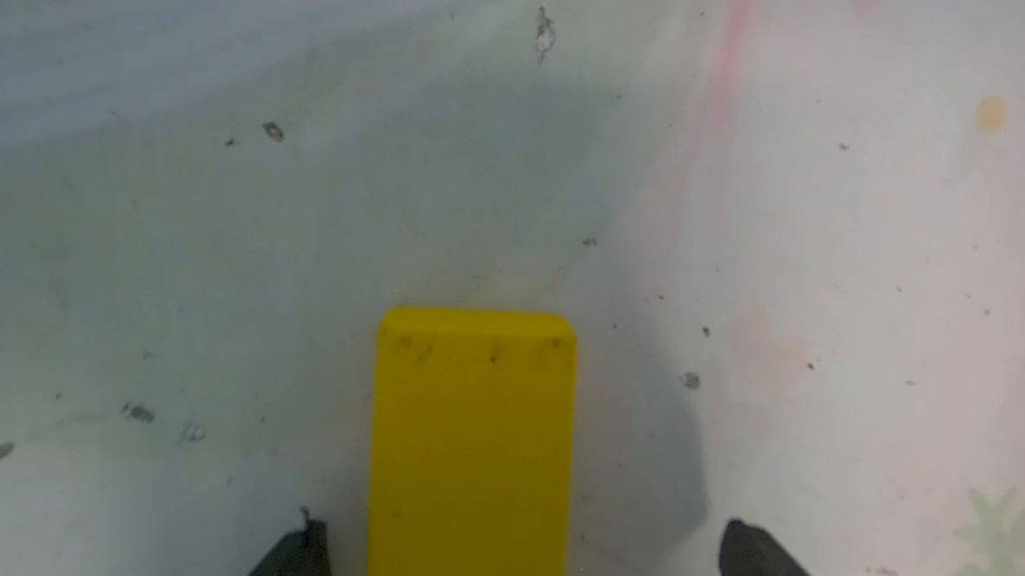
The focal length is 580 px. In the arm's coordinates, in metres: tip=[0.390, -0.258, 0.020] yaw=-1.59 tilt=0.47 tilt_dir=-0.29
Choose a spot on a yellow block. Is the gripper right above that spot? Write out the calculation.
Yellow block: pixel (469, 463)
Where the gripper would land: (525, 535)
Offset right in the picture ≈ -0.009 m
Offset up in the picture ≈ 0.016 m
Picture right, in the arm's axes = (cos(yaw), sin(yaw)) = (cos(-1.59), sin(-1.59)) = (-0.019, -1.000)
Picture up, in the arm's axes = (-sin(yaw), cos(yaw)) = (1.000, -0.019)
Move = offset right × picture right + offset up × picture up = -0.009 × (-0.019, -1.000) + 0.016 × (1.000, -0.019) = (0.016, 0.009) m
Target = tip + move = (0.390, -0.258) + (0.016, 0.009) = (0.406, -0.249) m
Length of the move = √(0.016² + 0.009²) = 0.018 m
Lined up (within 0.02 m)? 0.018 < 0.02, so yes
